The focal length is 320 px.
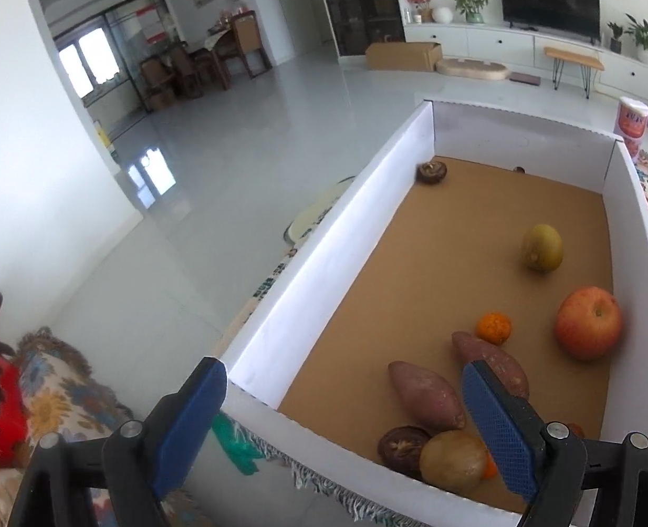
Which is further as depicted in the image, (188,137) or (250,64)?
(250,64)

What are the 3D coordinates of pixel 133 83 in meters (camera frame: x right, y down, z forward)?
(-2.938, -2.739, 3.754)

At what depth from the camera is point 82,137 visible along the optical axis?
125.6cm

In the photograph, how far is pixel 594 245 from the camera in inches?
11.71

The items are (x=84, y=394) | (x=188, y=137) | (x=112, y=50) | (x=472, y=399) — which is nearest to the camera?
(x=472, y=399)

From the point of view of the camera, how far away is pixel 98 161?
1.405 m

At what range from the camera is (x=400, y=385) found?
0.807ft

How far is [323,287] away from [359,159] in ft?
4.778

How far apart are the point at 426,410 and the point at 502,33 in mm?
2924

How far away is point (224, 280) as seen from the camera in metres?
1.264

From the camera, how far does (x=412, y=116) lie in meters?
0.396

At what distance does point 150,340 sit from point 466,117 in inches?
50.03

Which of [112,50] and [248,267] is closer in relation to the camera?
[248,267]

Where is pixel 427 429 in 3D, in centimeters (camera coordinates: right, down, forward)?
(8.2, 13.4, 22.8)

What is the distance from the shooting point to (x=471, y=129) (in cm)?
41.9

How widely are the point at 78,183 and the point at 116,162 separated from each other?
189.9 cm

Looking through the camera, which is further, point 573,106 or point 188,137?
point 188,137

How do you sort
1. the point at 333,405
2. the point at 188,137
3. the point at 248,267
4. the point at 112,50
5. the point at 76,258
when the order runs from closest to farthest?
the point at 333,405, the point at 248,267, the point at 76,258, the point at 188,137, the point at 112,50

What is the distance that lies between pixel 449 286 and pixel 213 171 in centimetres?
193.0

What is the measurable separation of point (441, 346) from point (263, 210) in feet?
4.425

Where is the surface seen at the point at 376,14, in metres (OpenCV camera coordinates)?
(0.458, -2.385, 2.405)

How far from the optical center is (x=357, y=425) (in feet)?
0.828

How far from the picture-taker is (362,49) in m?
2.787
